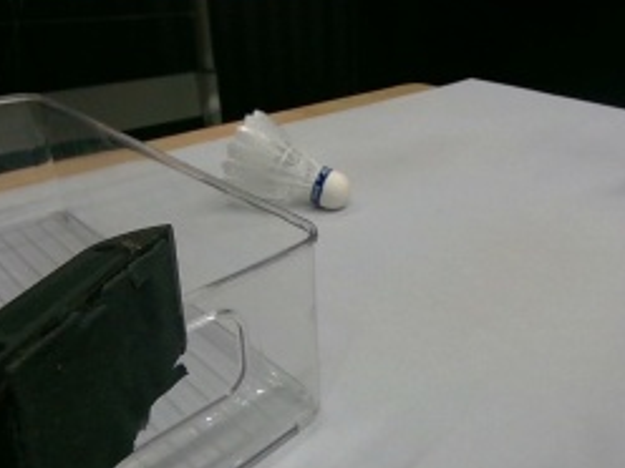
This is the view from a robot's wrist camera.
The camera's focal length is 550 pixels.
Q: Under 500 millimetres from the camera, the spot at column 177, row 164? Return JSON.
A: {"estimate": true}
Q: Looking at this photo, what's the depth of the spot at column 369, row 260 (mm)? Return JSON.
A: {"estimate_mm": 309}
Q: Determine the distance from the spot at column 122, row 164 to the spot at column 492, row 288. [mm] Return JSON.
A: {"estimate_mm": 194}
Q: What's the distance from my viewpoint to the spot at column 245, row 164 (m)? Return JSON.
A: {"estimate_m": 0.367}
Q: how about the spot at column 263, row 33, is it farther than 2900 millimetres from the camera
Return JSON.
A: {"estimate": false}
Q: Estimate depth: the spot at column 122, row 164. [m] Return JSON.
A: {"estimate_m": 0.277}
